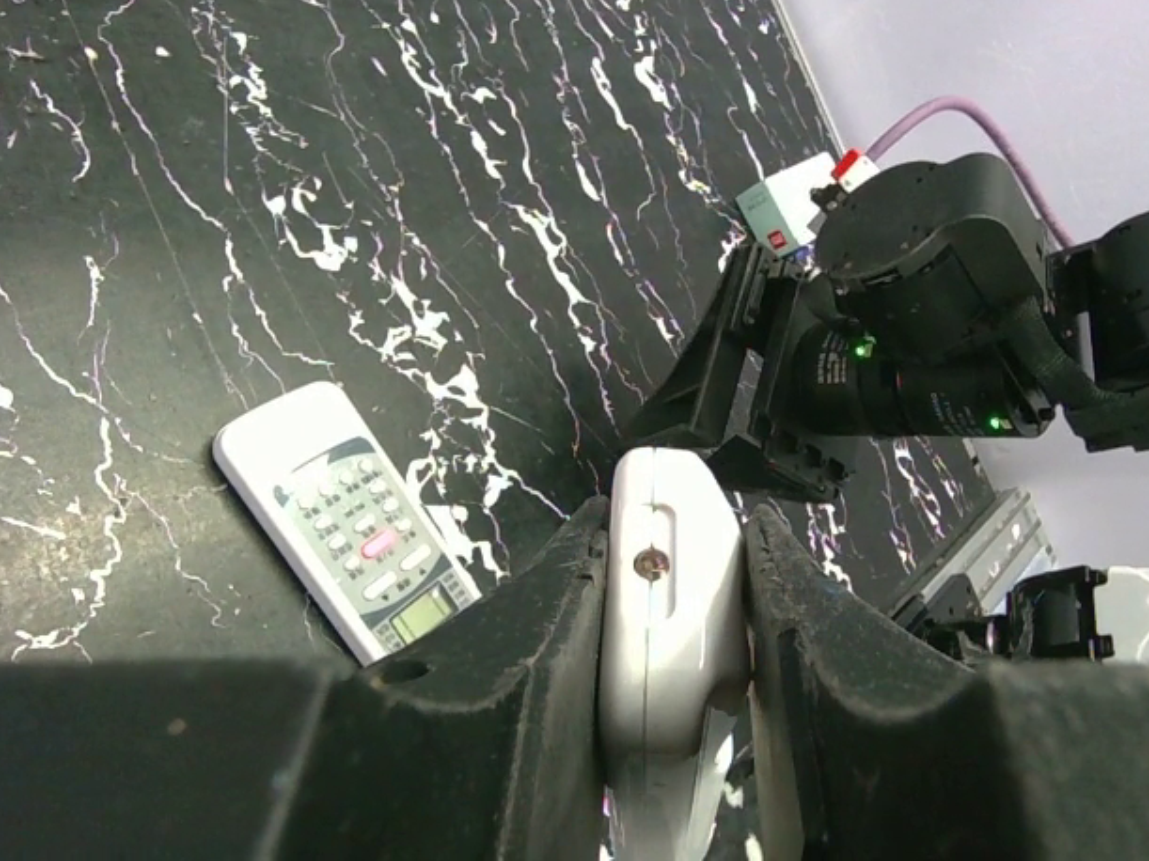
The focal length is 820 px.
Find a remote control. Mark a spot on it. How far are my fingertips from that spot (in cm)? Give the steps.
Where the fingertips would meet: pixel (679, 514), depth ≈ 14.9 cm
Remote control: pixel (305, 465), depth ≈ 31.0 cm
Ahead = object depth − fingertip depth = 31.0 − 14.9 = 16.1 cm
Right of the fingertips ≈ -14.6 cm
Down from the fingertips ≈ 0.1 cm
Total distance = √(ahead² + right² + down²) = √(16.1² + (-14.6)² + 0.1²) = 21.7 cm
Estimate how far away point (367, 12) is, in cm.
41.8
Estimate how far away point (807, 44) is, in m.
0.830
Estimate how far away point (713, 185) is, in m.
0.598
